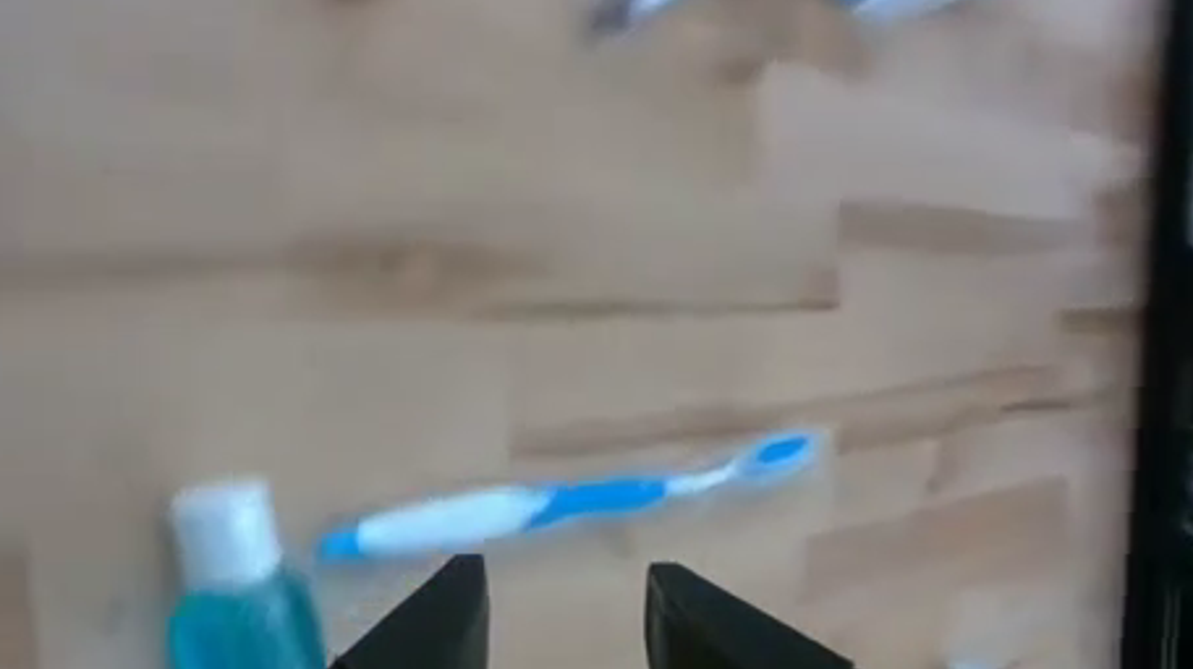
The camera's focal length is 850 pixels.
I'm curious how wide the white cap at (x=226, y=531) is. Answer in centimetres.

2.3 centimetres

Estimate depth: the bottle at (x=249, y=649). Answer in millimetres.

197 millimetres, roughly.

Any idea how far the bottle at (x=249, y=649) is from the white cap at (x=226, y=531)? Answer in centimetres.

That's roughly 2.9 centimetres.

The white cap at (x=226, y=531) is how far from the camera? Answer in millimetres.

192 millimetres.

